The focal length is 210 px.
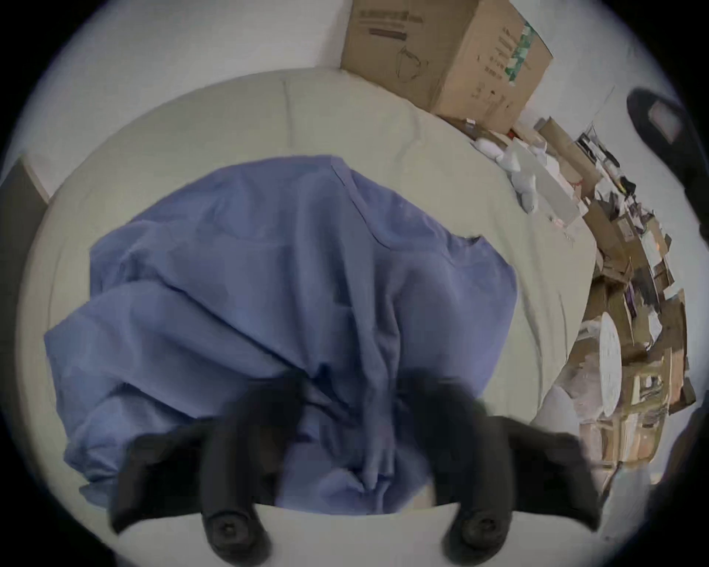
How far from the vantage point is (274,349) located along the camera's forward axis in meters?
0.15

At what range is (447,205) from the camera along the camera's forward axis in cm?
24.4

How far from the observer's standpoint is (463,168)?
306 millimetres

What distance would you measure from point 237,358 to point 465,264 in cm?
24.3

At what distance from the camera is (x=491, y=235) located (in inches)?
9.49

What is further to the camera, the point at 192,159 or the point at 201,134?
the point at 201,134

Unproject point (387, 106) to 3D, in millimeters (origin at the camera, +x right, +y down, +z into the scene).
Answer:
(78, -425, 379)

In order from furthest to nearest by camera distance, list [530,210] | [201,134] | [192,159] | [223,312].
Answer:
1. [530,210]
2. [201,134]
3. [192,159]
4. [223,312]

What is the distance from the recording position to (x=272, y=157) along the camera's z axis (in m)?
0.21

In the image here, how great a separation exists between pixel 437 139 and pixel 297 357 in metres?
0.45

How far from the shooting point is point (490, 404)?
0.15m

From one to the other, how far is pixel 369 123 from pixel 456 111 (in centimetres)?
38.1

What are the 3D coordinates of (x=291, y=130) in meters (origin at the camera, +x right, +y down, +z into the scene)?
(-0.100, -0.243, 0.263)

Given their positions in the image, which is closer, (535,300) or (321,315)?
(321,315)

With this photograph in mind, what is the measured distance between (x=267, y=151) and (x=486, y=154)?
18.47 inches

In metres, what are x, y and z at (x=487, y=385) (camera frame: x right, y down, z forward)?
(0.125, 0.096, 0.158)

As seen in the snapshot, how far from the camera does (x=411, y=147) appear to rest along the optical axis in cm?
29.3

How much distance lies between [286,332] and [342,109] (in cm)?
42.5

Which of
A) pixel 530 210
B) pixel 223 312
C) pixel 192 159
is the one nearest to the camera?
pixel 223 312

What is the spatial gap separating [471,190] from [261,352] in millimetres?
353

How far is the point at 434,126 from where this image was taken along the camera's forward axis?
375mm

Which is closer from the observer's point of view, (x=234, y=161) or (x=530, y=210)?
(x=234, y=161)

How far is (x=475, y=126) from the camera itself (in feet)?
1.59
